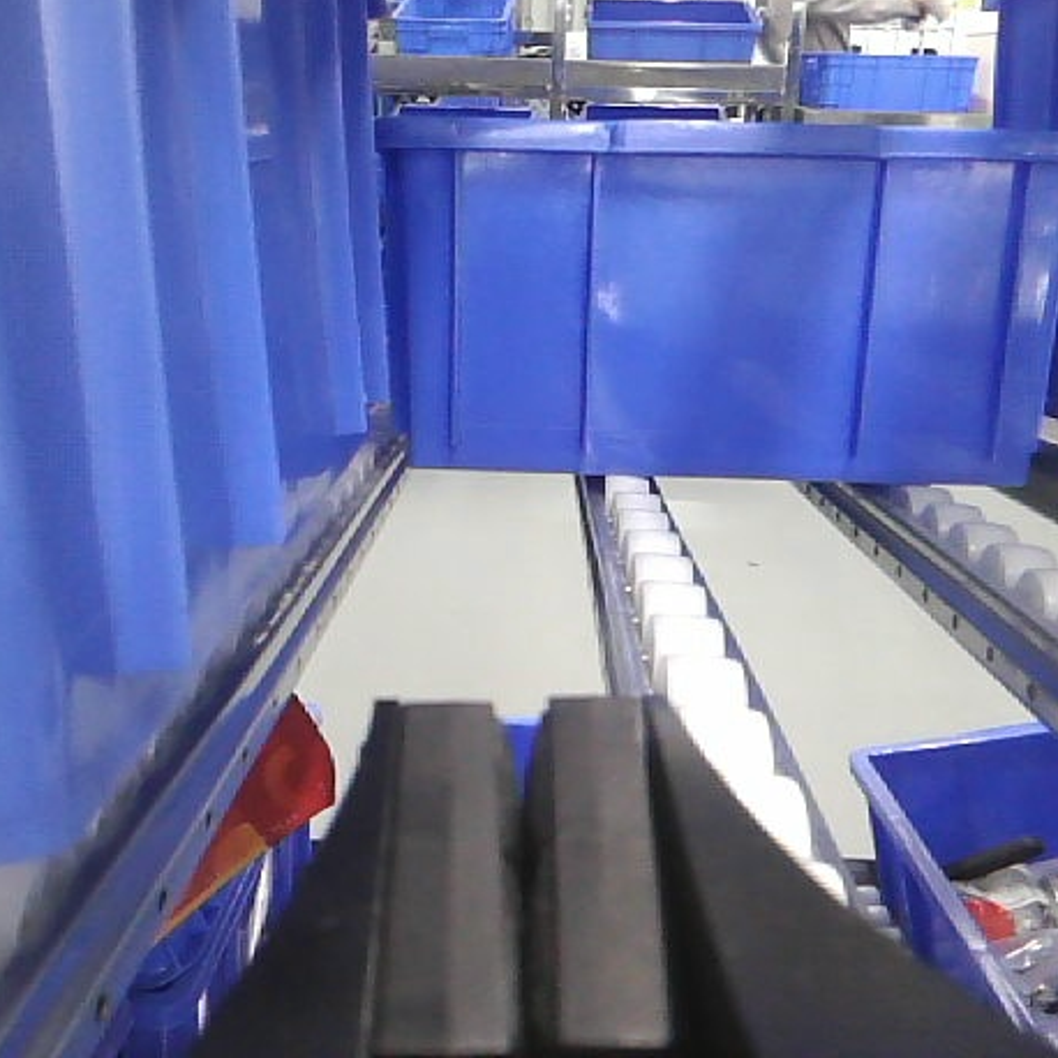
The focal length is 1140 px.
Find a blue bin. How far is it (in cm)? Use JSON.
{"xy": [652, 296], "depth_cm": 57.5}
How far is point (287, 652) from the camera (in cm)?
39.3
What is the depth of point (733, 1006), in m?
0.068
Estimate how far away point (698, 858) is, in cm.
8.4
